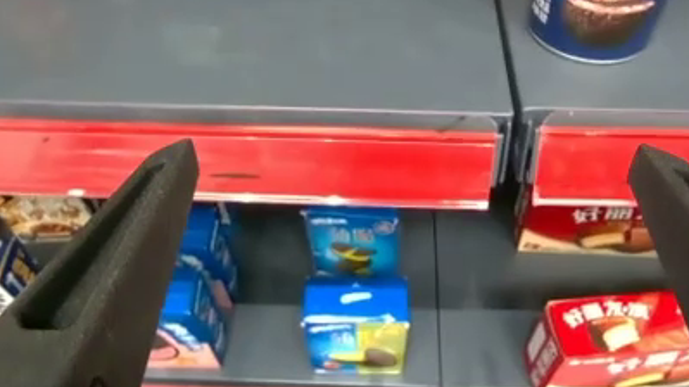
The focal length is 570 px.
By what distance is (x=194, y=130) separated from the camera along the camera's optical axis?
0.29 metres

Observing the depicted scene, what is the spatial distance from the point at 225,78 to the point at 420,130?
4.19 inches

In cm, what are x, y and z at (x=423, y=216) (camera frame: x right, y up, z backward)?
(10.2, -2.9, -70.7)

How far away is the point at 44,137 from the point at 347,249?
0.34 m

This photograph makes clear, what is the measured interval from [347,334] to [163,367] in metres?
0.21

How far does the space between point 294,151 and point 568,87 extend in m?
0.15

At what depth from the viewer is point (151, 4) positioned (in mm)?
338

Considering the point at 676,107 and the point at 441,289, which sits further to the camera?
the point at 441,289

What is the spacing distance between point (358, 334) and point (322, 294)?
0.05 m

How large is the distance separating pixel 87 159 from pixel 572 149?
9.88 inches

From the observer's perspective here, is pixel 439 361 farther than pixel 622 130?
Yes

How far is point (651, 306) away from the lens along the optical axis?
0.51m

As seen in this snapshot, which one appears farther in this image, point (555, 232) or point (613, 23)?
point (555, 232)

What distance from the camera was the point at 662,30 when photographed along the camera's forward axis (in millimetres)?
317

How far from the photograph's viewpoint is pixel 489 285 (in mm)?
649

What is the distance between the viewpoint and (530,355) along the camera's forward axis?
574 mm

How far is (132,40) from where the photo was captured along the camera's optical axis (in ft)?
1.05

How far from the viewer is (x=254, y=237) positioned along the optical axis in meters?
0.69

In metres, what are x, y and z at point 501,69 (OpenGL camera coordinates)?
(0.087, 0.068, -0.304)

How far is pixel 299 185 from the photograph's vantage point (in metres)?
0.30

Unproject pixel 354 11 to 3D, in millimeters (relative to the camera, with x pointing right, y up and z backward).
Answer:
(7, 109, -335)
